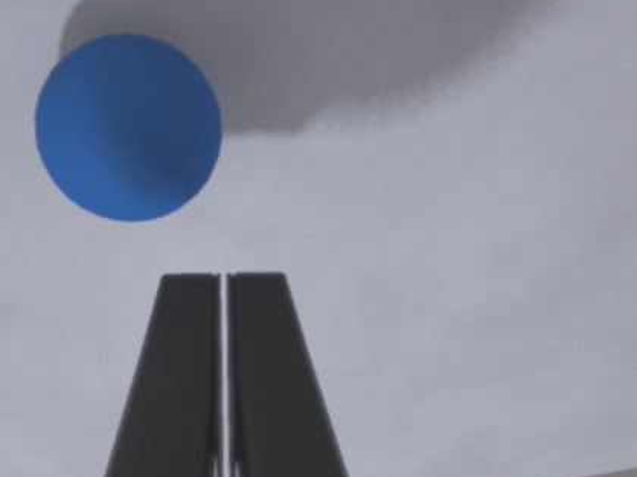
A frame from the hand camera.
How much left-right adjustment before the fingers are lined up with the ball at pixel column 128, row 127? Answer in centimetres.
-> 1.7 cm to the left.
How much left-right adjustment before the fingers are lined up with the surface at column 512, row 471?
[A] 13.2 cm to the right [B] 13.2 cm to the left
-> A
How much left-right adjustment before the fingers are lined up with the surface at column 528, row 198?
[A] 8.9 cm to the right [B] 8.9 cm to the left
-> A
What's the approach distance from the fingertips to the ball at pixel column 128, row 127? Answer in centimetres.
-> 2.1 cm.
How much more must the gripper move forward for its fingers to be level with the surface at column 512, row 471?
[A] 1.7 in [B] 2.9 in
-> B
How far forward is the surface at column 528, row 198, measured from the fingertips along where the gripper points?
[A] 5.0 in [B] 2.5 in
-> B
